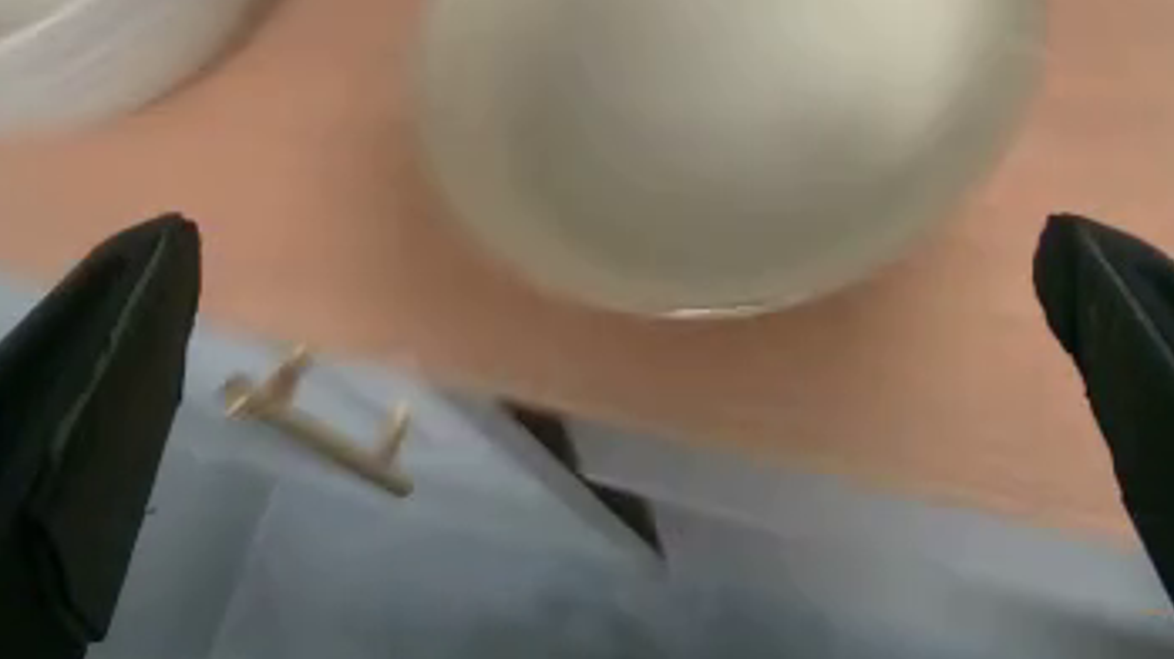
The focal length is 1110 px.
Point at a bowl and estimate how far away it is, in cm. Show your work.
Location: (731, 52)
Edge pixels: (418, 50), (1037, 50)
Size in the image = 1037 − 418 = 619 px
True size ≈ 14.6 cm
Depth = focal length × true size / size in the image = 1110 × 14.6 / 619 = 26.2 cm
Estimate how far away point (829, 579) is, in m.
0.905
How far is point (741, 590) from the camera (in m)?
0.920
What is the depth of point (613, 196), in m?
0.275
